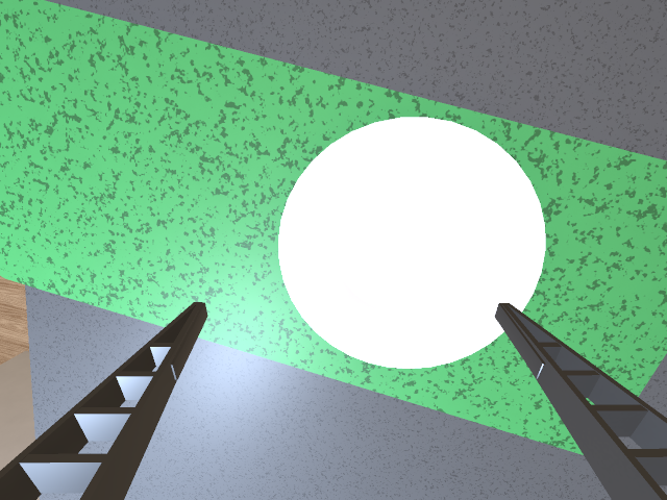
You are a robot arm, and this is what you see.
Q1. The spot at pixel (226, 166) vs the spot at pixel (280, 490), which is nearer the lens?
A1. the spot at pixel (226, 166)

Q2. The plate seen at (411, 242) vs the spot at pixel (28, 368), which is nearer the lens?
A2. the plate seen at (411, 242)

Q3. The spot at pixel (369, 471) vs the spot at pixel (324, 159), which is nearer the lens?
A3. the spot at pixel (324, 159)

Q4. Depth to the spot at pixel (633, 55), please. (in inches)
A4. 7.9 in

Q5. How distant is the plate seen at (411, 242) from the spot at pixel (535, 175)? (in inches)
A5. 3.6 in

